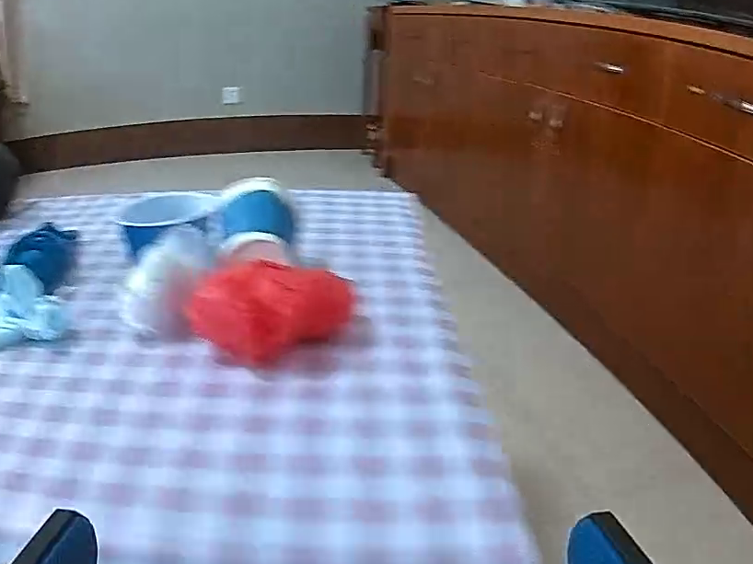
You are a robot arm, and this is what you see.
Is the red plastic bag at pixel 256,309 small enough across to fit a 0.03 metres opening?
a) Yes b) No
b

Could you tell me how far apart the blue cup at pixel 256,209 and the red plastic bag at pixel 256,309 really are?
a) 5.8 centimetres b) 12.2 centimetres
b

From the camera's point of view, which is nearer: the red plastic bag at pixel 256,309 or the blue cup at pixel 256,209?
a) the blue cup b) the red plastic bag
b

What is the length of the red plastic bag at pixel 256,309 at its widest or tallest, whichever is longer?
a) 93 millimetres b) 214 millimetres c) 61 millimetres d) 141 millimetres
a

